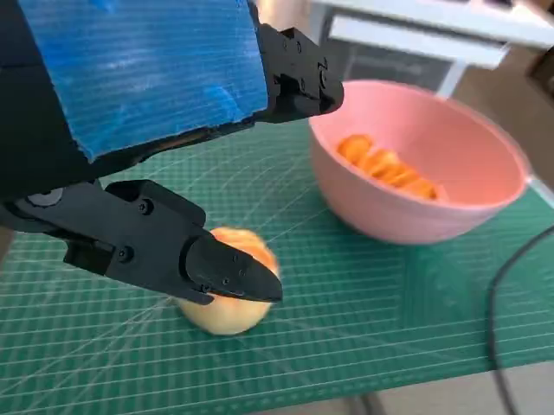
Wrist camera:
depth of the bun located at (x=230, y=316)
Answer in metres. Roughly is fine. Looking through the camera, the bun located at (x=230, y=316) is about 0.20 metres away.
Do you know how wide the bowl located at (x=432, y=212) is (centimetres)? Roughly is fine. The real width of the bowl located at (x=432, y=212) is roughly 15 centimetres.
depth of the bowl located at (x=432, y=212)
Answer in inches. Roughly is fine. Looking through the camera, the bowl located at (x=432, y=212) is about 9 inches away.
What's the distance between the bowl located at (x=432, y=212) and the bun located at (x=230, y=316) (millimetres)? The real-world distance between the bowl located at (x=432, y=212) and the bun located at (x=230, y=316) is approximately 147 millimetres.
